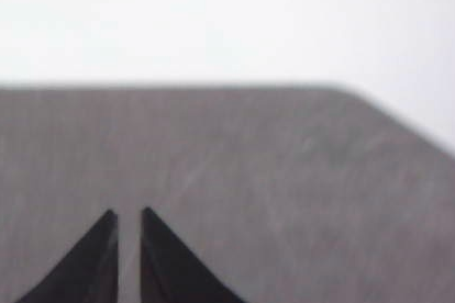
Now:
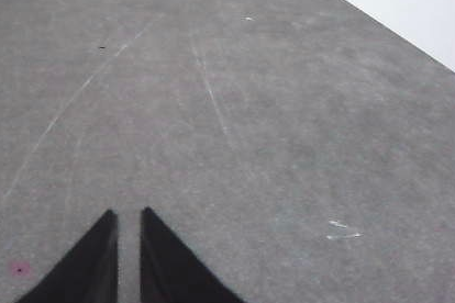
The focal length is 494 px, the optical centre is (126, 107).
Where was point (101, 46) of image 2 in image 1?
[166, 179]
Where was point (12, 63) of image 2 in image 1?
[88, 199]
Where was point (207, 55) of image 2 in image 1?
[267, 186]
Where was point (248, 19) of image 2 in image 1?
[307, 146]
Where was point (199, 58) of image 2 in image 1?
[260, 190]
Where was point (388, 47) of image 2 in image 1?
[452, 173]
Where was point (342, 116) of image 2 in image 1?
[408, 252]
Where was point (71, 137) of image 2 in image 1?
hidden
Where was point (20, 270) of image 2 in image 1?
out of view
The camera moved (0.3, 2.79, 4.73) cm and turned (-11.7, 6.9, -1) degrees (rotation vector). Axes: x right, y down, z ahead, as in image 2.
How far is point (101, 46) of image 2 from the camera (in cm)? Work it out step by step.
In image 1: (166, 179)
Lens distortion: small
Corrected for the turn = (166, 179) rotated by (11.7, -6.9, 1) degrees = (106, 78)
Shift in y = 78 - 46 = 32 px
Pixels from centre = 78 - 107 = -29 px
Depth = (focal length * move down - pixels from centre * move ahead) / shift = (494 * 2.79 - (-29) * 4.73) / 32 = (1378.26 - (-137.17)) / 32 = 1515.43 / 32 = 47.4 cm
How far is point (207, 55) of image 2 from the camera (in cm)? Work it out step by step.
In image 1: (267, 186)
Lens distortion: small
Corrected for the turn = (267, 186) rotated by (11.7, -6.9, 1) degrees = (203, 85)
Shift in y = 85 - 55 = 30 px
Pixels from centre = 85 - 107 = -22 px
Depth = (focal length * move down - pixels from centre * move ahead) / shift = (494 * 2.79 - (-22) * 4.73) / 30 = (1378.26 - (-104.06)) / 30 = 1482.32 / 30 = 49.4 cm
